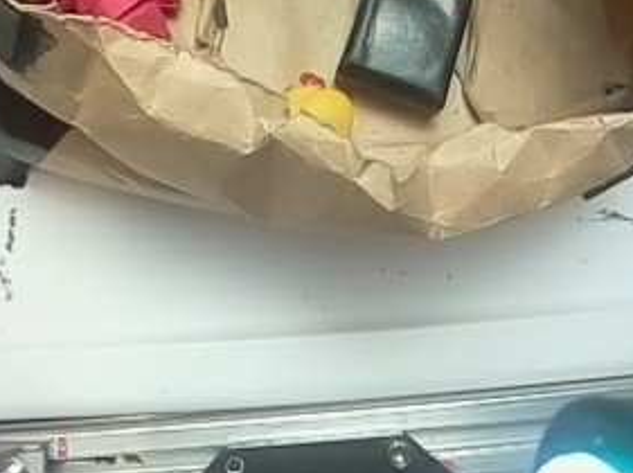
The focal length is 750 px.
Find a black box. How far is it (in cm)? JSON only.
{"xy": [411, 34], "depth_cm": 27.5}
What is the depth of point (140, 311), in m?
0.295
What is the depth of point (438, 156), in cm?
19.8
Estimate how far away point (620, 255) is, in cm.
28.7
